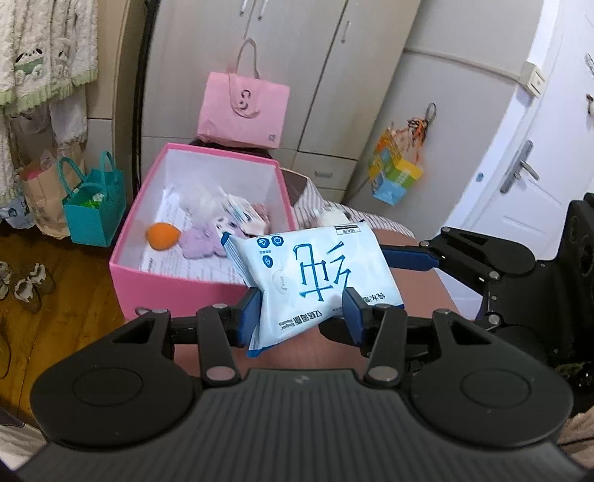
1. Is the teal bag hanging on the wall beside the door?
No, the teal bag is on the floor at the left side of the room.
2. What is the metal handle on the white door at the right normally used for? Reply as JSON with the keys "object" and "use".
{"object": "door handle", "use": "opening and closing the door"}
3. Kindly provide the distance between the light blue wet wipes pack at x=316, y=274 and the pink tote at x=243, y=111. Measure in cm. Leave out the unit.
91.2
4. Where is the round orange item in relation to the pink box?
The round orange item is inside the pink box.
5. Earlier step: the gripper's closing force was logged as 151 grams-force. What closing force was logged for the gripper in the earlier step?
The logged closing force was 151 grams-force.
